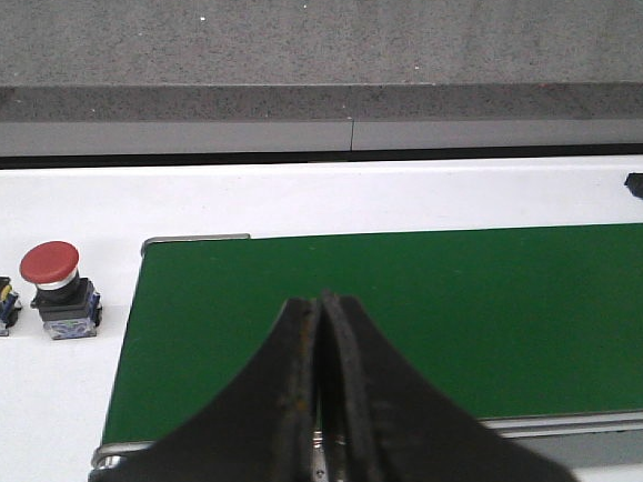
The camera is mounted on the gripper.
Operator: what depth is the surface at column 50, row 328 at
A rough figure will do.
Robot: About 416 mm
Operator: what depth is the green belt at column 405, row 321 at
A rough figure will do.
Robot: About 359 mm
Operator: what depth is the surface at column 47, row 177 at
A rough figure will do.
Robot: About 562 mm
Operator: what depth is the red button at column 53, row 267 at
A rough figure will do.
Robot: About 380 mm
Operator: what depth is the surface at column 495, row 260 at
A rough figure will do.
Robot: About 398 mm
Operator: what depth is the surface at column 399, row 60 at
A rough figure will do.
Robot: About 558 mm
